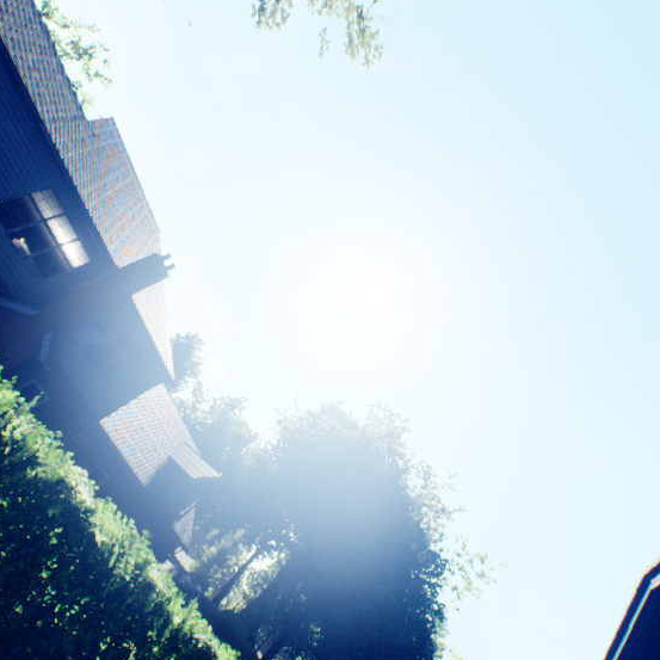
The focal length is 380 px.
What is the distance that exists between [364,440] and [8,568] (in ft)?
122

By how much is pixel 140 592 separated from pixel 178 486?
1361cm

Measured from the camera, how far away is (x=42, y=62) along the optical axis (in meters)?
13.0

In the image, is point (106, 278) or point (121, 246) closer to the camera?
point (106, 278)

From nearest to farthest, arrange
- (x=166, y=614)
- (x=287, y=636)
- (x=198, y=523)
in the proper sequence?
(x=166, y=614) < (x=287, y=636) < (x=198, y=523)

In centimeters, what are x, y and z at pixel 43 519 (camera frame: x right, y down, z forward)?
(-481, 320, 615)

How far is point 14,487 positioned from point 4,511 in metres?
0.34

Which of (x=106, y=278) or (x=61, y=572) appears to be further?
(x=106, y=278)

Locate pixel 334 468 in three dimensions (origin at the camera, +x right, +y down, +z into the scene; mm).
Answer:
(494, 15511, 42026)

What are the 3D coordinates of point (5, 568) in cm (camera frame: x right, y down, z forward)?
(-515, 380, 577)

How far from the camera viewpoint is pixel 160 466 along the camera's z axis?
20.4m

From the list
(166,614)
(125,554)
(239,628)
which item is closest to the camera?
(125,554)

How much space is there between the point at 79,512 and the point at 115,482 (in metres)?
12.6

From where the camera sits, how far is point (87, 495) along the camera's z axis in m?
6.46

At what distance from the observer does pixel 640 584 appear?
464 cm

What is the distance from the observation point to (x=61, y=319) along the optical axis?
536 inches

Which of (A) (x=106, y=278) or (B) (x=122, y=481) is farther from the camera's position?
(B) (x=122, y=481)

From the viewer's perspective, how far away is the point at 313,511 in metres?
43.0

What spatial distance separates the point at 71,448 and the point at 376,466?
37.4m

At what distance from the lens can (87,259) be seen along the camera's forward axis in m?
16.4

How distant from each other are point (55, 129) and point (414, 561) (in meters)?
41.4

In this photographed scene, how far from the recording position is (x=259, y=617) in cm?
4178

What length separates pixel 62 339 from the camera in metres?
14.3
